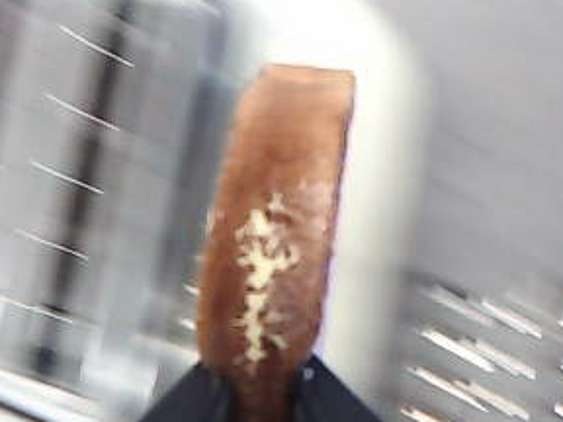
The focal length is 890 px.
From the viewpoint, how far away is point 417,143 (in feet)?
1.45

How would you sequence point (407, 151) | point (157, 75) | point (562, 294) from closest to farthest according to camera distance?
1. point (157, 75)
2. point (562, 294)
3. point (407, 151)

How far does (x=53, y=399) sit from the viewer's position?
295 mm

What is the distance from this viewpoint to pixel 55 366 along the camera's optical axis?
29.5 centimetres

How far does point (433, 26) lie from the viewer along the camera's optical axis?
444mm

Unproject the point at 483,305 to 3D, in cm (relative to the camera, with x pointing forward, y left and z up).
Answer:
(41.8, -9.4, -4.4)

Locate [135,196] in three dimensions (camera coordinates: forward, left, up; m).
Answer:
(0.289, 0.048, 0.005)

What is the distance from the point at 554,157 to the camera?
0.41m

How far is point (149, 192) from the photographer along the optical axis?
0.29m

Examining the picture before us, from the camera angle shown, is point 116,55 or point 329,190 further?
point 116,55

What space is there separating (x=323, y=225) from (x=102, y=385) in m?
0.19

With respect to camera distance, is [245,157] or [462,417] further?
[462,417]

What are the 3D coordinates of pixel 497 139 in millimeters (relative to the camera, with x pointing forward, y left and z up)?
(424, -103, 34)

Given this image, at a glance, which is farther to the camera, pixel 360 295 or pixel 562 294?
pixel 360 295

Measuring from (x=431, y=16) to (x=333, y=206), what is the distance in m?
0.35

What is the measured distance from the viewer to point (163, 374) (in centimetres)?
29.2

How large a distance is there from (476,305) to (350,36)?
138mm

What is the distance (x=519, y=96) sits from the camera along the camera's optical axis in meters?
0.42

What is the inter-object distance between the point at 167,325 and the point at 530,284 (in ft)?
0.63

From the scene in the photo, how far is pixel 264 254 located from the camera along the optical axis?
0.370 ft

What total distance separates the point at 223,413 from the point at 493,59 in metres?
0.35

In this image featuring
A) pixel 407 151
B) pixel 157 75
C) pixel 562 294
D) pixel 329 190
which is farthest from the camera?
pixel 407 151
